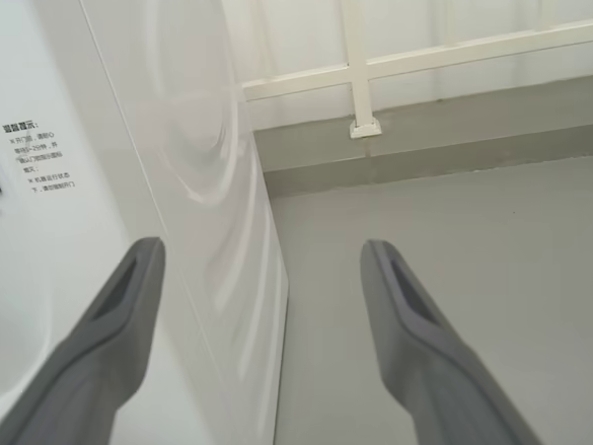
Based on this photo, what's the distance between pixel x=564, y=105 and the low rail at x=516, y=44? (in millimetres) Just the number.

178

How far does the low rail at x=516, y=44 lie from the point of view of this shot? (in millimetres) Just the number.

1135

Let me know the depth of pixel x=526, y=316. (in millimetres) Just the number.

765

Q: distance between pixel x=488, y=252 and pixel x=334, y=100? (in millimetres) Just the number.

593

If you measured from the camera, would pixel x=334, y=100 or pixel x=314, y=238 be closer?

pixel x=314, y=238

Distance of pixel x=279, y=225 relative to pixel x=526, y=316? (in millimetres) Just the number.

523

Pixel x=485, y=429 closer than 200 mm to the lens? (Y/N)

Y.

